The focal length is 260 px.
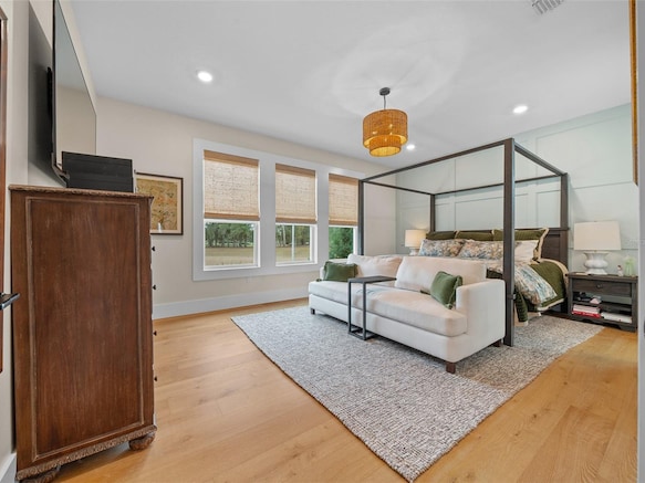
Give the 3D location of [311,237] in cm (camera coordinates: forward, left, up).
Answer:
(486, 22, 8)

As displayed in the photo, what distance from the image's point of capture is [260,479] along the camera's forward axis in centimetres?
115

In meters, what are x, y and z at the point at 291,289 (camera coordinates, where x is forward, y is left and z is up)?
(4.52, 0.55, -0.82)

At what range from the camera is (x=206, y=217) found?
12.1 ft

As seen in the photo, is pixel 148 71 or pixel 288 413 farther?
pixel 148 71

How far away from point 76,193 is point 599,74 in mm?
4509

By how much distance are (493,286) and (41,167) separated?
10.9 ft

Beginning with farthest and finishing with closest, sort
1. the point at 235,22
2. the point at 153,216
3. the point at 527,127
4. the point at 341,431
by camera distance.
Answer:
the point at 527,127, the point at 153,216, the point at 235,22, the point at 341,431

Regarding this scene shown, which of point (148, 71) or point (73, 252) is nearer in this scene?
point (73, 252)

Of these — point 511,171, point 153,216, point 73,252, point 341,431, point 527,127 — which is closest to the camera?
point 73,252

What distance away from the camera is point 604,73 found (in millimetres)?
2791

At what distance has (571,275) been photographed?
3.43 meters

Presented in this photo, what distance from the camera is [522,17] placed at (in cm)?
206

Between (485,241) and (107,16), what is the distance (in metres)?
4.95

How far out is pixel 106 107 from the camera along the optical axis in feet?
9.83

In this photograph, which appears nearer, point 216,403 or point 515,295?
point 216,403

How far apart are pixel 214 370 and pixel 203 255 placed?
1.97 metres

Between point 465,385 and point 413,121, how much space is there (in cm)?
330

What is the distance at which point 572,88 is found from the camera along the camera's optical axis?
10.0 feet

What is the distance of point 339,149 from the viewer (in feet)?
16.2

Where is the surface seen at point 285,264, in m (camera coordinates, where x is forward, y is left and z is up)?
(4.52, 0.64, -0.40)

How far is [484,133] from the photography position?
14.0ft

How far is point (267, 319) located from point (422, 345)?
1878mm
